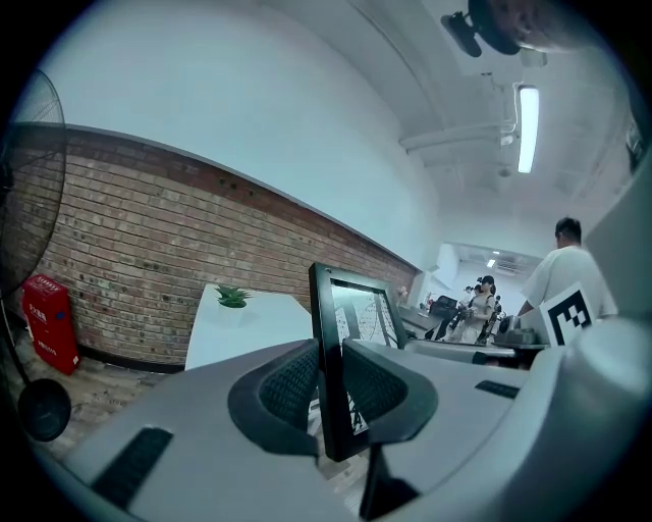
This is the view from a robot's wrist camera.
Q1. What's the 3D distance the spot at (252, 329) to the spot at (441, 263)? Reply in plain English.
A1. Somewhere around 11 ft.

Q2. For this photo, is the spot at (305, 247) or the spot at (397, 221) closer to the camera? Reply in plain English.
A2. Closer: the spot at (305, 247)

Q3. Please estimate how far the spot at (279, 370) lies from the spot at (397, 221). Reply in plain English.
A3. Looks like 7 ft.

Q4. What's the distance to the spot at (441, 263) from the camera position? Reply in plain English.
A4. Depth: 9 ft.

